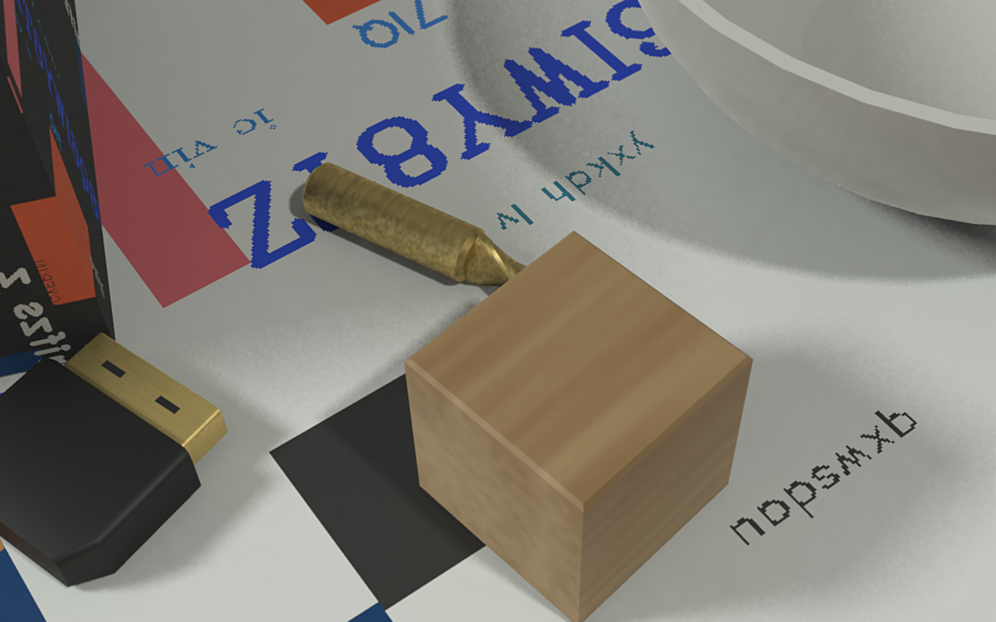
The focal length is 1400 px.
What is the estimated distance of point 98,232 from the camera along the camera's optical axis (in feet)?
0.835

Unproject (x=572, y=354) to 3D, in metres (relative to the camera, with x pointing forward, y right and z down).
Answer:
(0.198, 0.011, 0.006)

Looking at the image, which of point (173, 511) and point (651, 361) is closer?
point (651, 361)

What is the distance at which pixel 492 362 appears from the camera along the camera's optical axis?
197mm

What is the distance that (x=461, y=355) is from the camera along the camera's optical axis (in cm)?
19.8

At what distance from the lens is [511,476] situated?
7.63 inches

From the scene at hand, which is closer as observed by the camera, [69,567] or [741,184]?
[69,567]

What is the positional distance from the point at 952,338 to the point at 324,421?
0.109 m

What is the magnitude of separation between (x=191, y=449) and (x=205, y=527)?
0.013 m

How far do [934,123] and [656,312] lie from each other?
47 mm

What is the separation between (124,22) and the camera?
0.300 m

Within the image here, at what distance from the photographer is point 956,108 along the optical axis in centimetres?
27.2

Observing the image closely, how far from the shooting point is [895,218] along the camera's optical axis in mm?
259

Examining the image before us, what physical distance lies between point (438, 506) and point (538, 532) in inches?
1.14

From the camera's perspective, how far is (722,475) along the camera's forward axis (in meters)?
0.219

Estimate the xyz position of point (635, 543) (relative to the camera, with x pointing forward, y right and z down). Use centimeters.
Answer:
(20.6, 2.0, 3.4)

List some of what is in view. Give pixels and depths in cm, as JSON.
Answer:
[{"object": "block", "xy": [576, 421], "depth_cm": 19.1}]

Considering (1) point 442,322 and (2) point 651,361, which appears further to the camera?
(1) point 442,322
